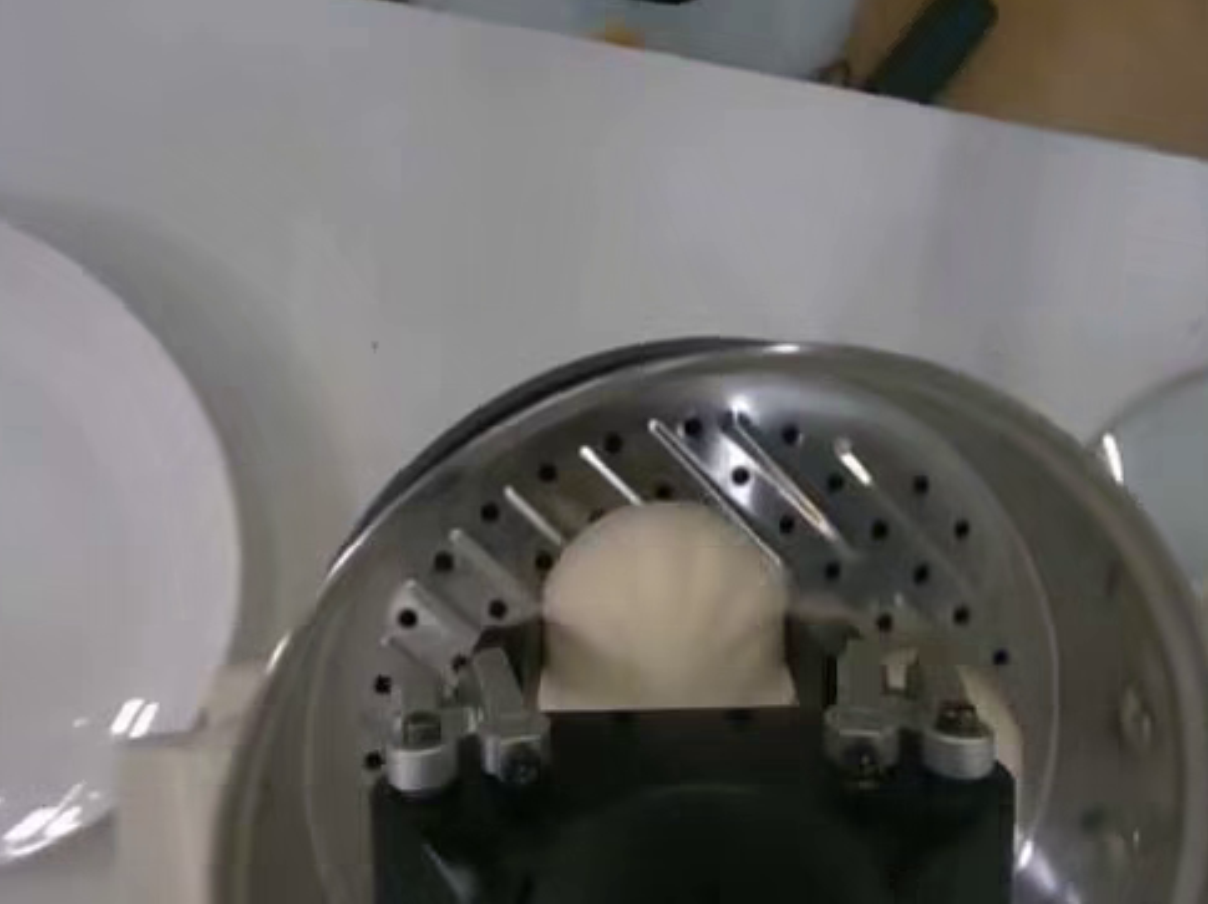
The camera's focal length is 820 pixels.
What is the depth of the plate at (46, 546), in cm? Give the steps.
Actual size ≈ 28.4 cm
Edge pixels: (42, 245), (42, 847)
Apparent size = 847 − 245 = 602 px
Distance = focal length × actual size ÷ apparent size = 820 × 28.4 ÷ 602 = 38.7 cm
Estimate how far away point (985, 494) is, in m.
0.300
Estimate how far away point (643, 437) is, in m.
0.279
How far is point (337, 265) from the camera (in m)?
0.394
